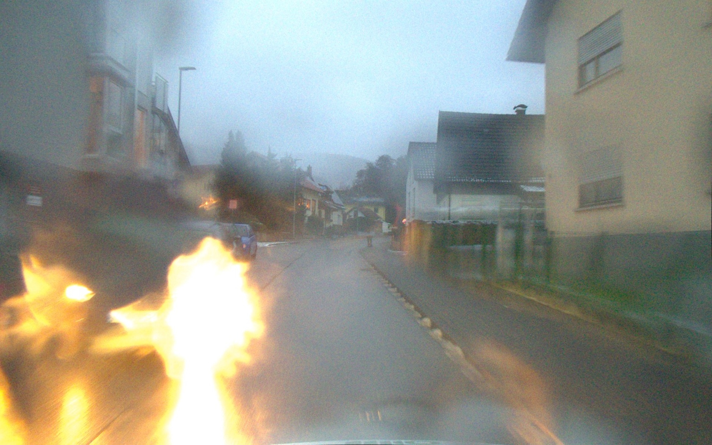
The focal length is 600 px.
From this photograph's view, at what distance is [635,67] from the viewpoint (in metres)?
12.7

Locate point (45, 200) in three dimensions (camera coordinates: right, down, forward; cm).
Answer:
(-847, -47, 1602)

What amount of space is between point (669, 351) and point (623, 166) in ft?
24.2

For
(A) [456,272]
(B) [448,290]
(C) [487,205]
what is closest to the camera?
(B) [448,290]

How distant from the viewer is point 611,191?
46.7 ft

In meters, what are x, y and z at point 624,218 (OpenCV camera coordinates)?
(5.69, -0.02, 12.96)

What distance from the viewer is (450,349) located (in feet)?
23.9

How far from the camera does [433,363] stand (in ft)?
21.5

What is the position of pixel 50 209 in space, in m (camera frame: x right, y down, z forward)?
(-8.53, -0.24, 16.41)

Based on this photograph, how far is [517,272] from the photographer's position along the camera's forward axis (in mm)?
13229

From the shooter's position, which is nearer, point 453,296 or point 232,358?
point 232,358

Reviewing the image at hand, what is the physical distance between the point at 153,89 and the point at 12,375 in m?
19.1

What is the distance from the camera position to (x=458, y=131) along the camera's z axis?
4115cm

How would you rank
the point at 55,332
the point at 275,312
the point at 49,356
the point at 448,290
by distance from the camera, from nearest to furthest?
1. the point at 49,356
2. the point at 55,332
3. the point at 275,312
4. the point at 448,290

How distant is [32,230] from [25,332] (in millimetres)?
8642

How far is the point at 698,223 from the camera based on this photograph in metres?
10.8

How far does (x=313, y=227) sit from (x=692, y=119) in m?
65.9

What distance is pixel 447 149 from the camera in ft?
131

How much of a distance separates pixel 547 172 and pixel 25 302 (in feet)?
42.0

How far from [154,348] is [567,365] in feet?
14.7

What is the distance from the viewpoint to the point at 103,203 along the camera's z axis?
19438 millimetres

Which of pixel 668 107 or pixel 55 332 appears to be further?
pixel 668 107

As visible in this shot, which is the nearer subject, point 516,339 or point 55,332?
point 516,339
